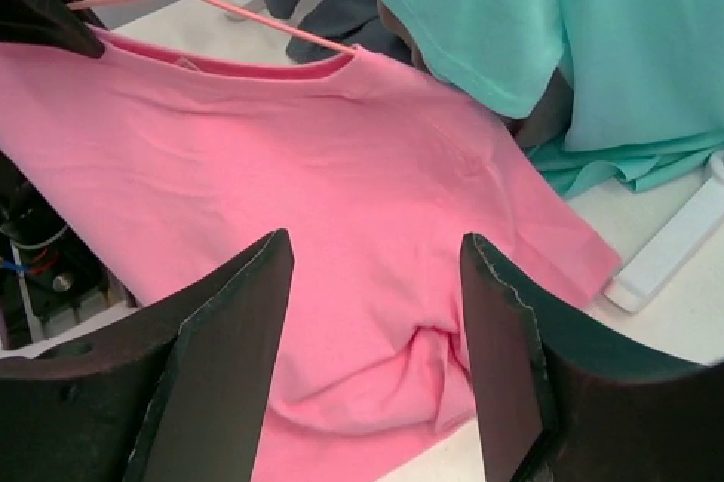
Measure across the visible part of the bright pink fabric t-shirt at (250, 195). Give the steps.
Actual size: about 28.1 cm
Edges: (123, 281), (427, 76)
Apparent size = sqrt((427 - 123)^2 + (281 - 76)^2) = 367 px
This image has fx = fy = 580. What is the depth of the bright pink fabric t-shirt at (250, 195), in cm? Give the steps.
Distance = focal length * actual size / apparent size = 580 * 28.1 / 367 = 44.4 cm
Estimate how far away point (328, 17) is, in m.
0.65
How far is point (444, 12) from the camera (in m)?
0.36
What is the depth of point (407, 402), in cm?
43.2
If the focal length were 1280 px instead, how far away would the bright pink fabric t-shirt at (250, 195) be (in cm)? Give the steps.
Distance = focal length * actual size / apparent size = 1280 * 28.1 / 367 = 98.0 cm
